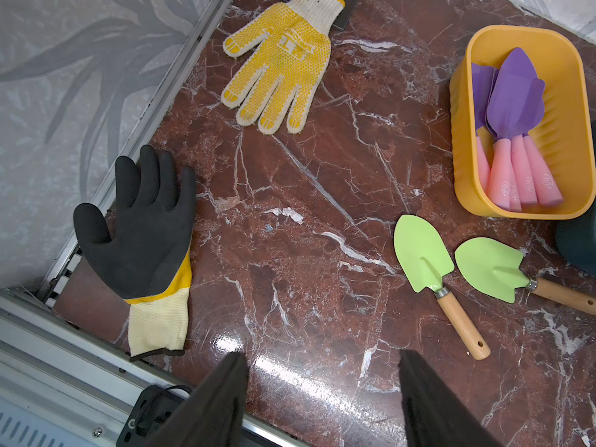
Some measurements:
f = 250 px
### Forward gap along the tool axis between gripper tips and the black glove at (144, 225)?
approximately 207 millimetres

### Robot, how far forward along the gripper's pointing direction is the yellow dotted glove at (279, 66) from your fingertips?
approximately 366 millimetres

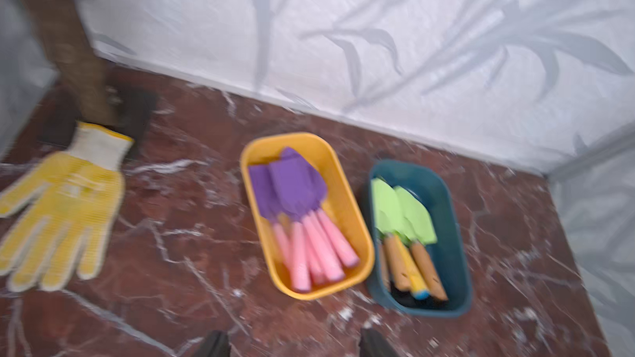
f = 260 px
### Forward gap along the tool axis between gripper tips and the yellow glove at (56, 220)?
approximately 249 millimetres

